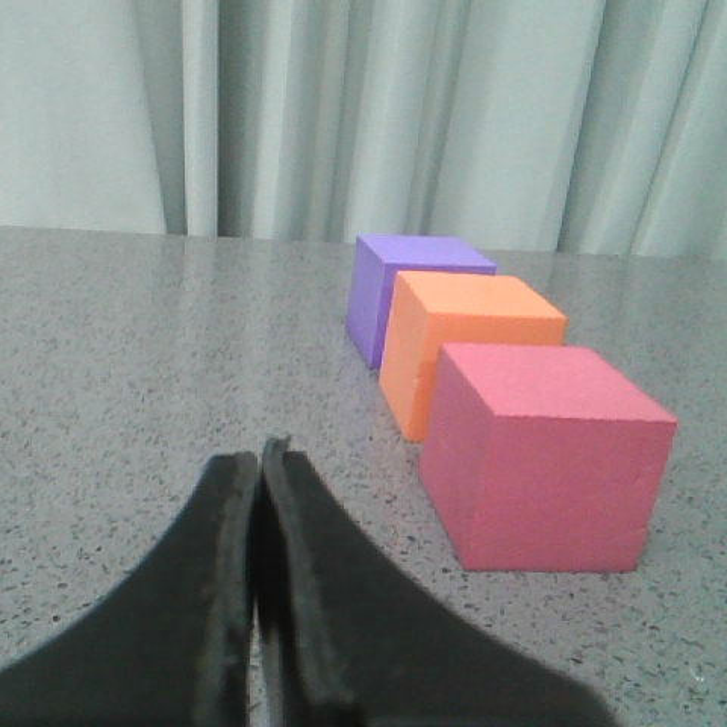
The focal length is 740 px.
Prompt: Can I get the width of the pink foam cube near [542, 462]?
Response: Roughly 8 cm.

Prompt: Which is nearer in depth, the pink foam cube near [542, 462] or the purple cube near [383, 256]?
Response: The pink foam cube.

